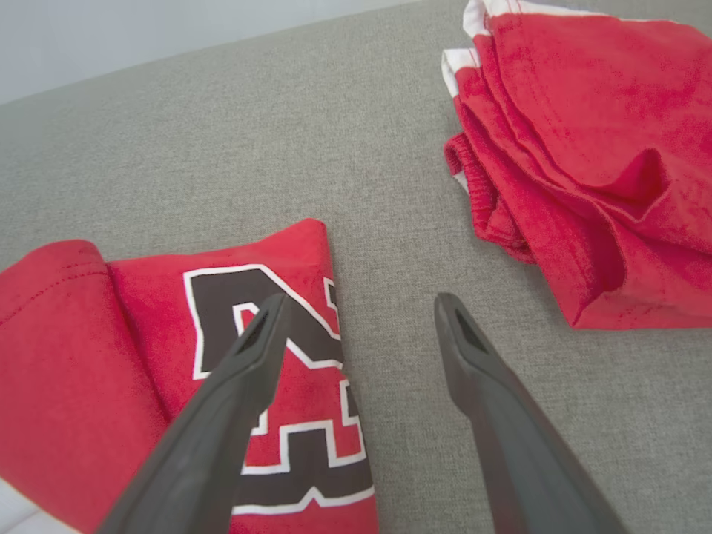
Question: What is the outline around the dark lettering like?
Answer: a white border

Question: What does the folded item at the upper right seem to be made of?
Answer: fabric

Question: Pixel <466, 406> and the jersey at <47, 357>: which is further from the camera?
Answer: the jersey at <47, 357>

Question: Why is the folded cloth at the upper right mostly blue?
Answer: The folded cloth at the upper right is mostly red, not blue.

